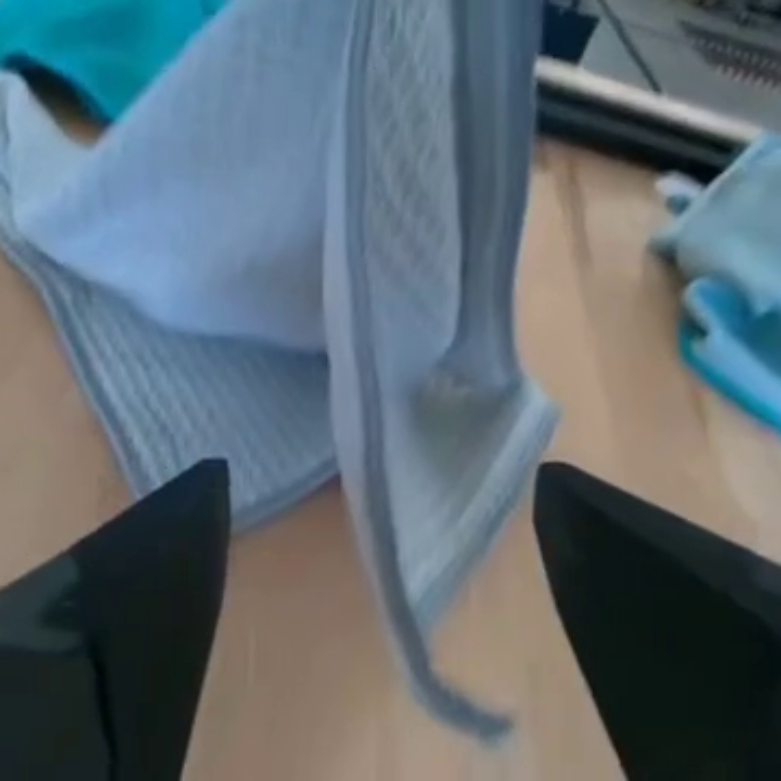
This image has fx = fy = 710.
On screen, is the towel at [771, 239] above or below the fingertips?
The towel at [771, 239] appears above the fingertips in the 2D image.
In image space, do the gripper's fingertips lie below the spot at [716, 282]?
Yes.
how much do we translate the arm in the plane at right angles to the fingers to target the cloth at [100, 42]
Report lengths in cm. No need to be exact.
Roughly 12 centimetres to the left and 10 centimetres up.
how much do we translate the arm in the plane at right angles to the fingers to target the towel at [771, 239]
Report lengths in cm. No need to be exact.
Roughly 23 centimetres to the right and 0 centimetres up.
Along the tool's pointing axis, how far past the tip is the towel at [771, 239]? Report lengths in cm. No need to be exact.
The towel at [771, 239] is 27 centimetres ahead.
